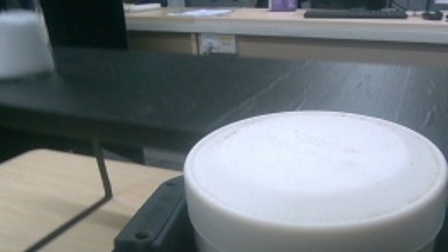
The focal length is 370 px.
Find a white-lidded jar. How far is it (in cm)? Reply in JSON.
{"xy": [316, 224], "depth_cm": 5.9}
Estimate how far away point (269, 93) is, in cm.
25.1
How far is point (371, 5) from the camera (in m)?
1.81
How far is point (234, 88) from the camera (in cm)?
26.1
